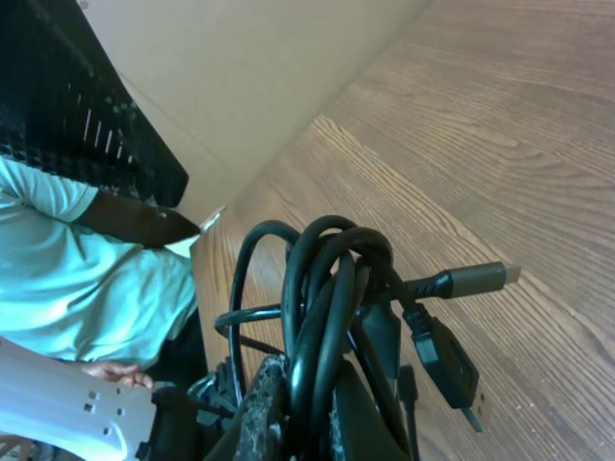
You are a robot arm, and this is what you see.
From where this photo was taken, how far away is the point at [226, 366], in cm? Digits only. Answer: 60.5
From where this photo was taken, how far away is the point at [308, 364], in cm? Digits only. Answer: 8.4
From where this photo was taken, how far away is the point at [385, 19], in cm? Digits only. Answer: 85.8
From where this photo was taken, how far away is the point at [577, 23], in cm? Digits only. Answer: 54.9
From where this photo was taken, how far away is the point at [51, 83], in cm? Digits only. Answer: 13.6
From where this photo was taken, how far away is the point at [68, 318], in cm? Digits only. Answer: 72.1
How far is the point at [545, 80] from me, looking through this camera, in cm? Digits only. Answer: 53.2
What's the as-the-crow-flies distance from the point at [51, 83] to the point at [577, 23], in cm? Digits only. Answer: 65.6
